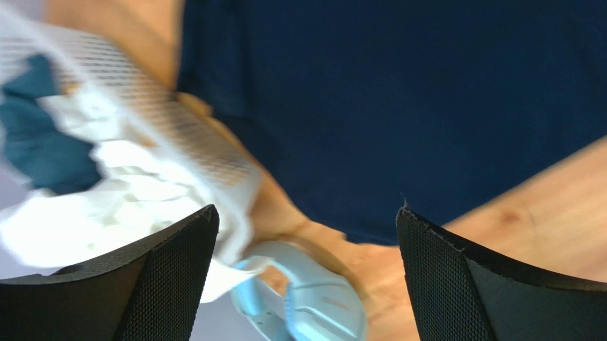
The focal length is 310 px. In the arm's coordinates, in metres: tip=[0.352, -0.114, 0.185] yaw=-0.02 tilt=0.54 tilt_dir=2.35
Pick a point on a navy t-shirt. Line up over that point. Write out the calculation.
Navy t-shirt: at (392, 101)
Going straight down, the gripper lands at: (382, 108)
Gap right in the image ≈ 0.009 m
Gap up in the image ≈ 0.009 m
Image right, in the arm's axes = (cos(yaw), sin(yaw)) = (cos(-0.02), sin(-0.02)) = (1.000, -0.020)
Image up, in the arm's axes = (-sin(yaw), cos(yaw)) = (0.020, 1.000)
Move = gap right × image right + gap up × image up = 0.009 × (1.000, -0.020) + 0.009 × (0.020, 1.000) = (0.009, 0.009) m
Goal = tip + move = (0.352, -0.114) + (0.009, 0.009) = (0.361, -0.105) m
Length of the move = √(0.009² + 0.009²) = 0.013 m
Lined up to begin with (within 0.02 m)? 0.013 < 0.02, so yes
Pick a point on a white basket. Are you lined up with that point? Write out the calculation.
White basket: at (91, 64)
Going straight down, the gripper lands at: (382, 108)
Gap right in the image ≈ -0.281 m
Gap up in the image ≈ 0.034 m
Image right, in the arm's axes = (cos(yaw), sin(yaw)) = (cos(-0.02), sin(-0.02)) = (1.000, -0.020)
Image up, in the arm's axes = (-sin(yaw), cos(yaw)) = (0.020, 1.000)
Move = gap right × image right + gap up × image up = -0.281 × (1.000, -0.020) + 0.034 × (0.020, 1.000) = (-0.280, 0.040) m
Goal = tip + move = (0.352, -0.114) + (-0.280, 0.040) = (0.072, -0.074) m
Length of the move = √((-0.280)² + 0.040²) = 0.283 m
Lined up (within 0.02 m)? 0.283 ≥ 0.02, so no
